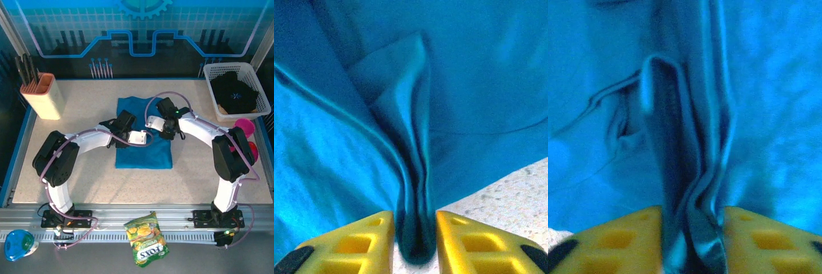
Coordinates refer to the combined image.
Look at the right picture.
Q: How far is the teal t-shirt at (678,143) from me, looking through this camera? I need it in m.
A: ~0.110 m
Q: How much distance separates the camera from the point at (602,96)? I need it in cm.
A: ~13.3 cm
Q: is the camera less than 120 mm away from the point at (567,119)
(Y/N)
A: N
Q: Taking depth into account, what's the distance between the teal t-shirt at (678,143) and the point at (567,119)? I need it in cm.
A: ~9.5 cm
